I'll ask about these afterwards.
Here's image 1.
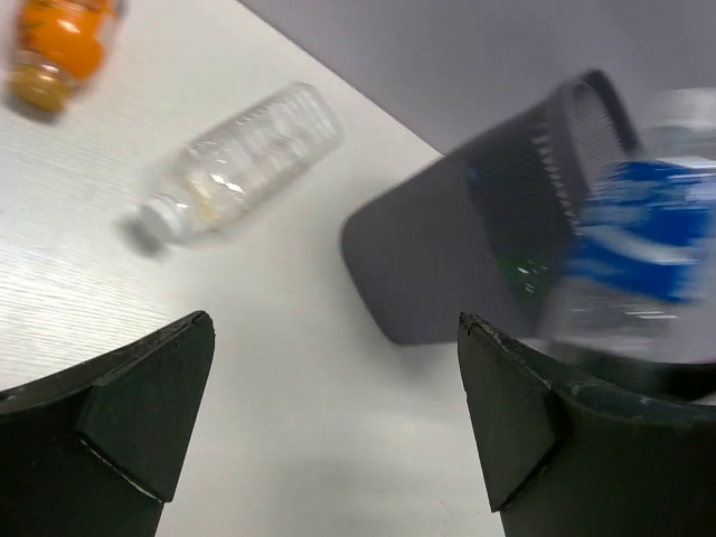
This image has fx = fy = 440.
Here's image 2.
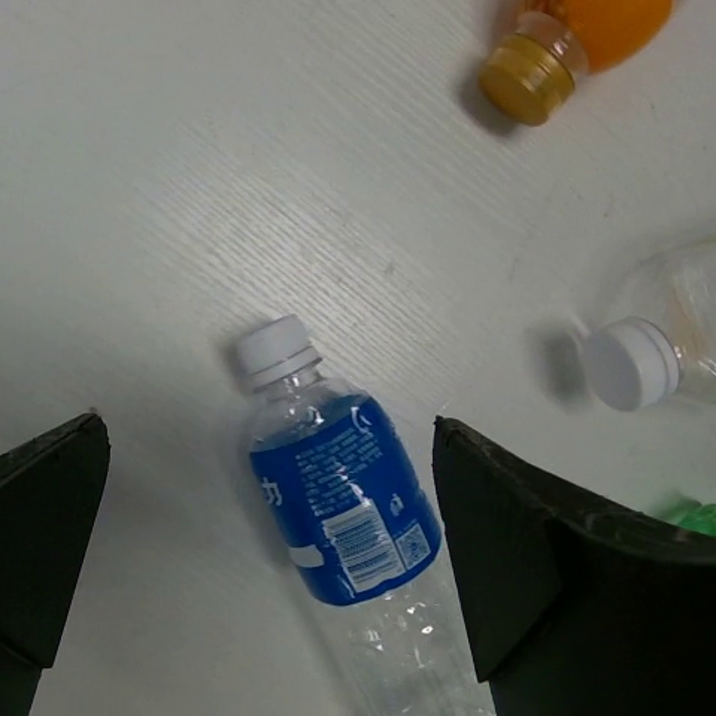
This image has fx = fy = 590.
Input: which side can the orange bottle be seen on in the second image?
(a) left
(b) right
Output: (b) right
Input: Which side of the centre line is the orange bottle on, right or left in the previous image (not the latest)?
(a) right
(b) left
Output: (b) left
